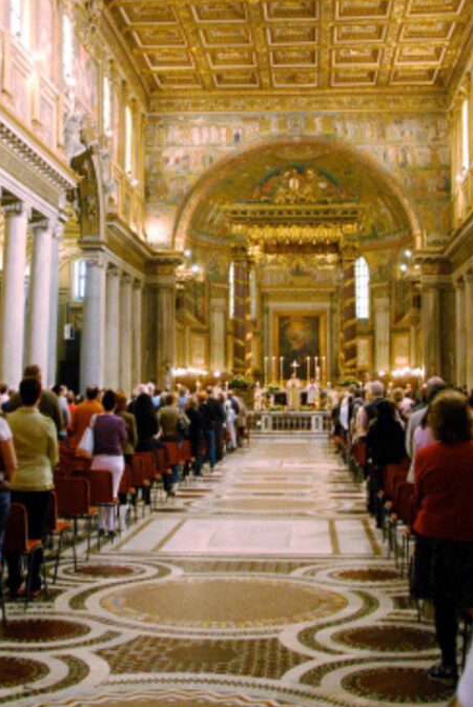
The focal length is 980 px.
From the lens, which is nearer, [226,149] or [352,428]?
[352,428]

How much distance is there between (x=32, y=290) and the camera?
22.7 metres

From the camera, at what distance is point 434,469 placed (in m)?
5.92

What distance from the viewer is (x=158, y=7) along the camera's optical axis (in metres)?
27.8

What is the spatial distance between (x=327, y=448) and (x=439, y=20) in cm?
1321

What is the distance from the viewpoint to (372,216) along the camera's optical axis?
3788 cm

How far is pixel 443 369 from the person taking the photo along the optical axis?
1328 inches

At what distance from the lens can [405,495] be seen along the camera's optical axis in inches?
341

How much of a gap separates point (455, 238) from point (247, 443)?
30.5 ft

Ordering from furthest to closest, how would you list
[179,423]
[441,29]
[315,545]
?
[441,29]
[179,423]
[315,545]

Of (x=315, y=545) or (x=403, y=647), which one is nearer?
(x=403, y=647)

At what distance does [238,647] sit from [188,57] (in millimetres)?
27262

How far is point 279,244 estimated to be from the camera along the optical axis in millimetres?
37866

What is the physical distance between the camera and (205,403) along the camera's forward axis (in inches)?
862

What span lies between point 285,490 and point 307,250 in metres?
21.9

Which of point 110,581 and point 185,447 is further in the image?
point 185,447

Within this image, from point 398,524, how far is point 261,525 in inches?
74.6

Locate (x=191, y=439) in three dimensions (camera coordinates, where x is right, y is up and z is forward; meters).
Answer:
(-0.88, -1.67, 19.52)

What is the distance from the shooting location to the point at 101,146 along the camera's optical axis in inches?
1065

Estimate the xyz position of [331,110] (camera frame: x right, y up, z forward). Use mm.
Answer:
(3360, 8548, 34028)

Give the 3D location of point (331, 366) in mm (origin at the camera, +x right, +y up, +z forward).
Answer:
(4384, -571, 45404)

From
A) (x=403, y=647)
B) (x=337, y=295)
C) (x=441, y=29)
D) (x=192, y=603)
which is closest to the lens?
(x=403, y=647)

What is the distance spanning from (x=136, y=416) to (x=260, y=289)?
3190 cm
